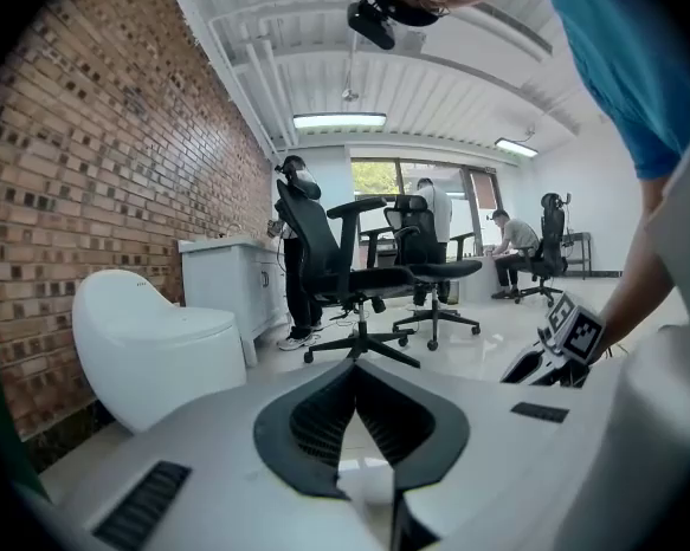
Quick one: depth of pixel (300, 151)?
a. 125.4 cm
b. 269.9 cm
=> b
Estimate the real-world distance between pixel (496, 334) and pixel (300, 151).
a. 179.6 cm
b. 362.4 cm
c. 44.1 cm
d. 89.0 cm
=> b
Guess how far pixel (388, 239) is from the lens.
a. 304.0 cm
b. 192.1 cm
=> a
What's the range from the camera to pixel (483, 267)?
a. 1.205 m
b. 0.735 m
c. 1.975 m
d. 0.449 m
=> c
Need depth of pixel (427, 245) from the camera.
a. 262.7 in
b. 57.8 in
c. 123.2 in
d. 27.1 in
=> b
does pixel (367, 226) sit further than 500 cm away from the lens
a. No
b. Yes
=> a
